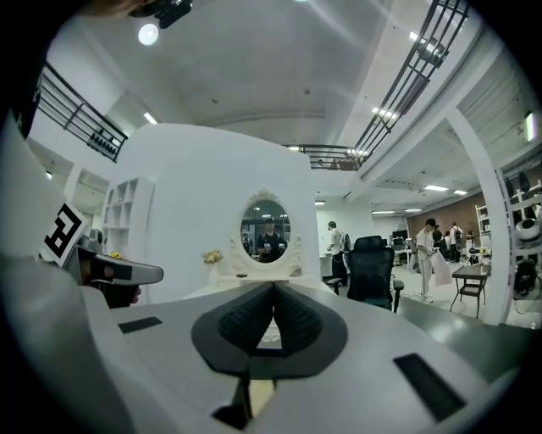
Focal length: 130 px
(1) Is the separation between pixel [252, 225] and the camera under 7 feet? (yes/no)
Solution: Yes
(2) What's the distance from my viewpoint to pixel [330, 180]?
Solution: The depth is 10.0 feet.
(3) From the viewpoint of this shot, is pixel [167, 164] under 8 feet away? (yes/no)
Solution: Yes
(4) In this picture, how far from the camera is pixel [228, 149]?
Solution: Around 4.6 feet.
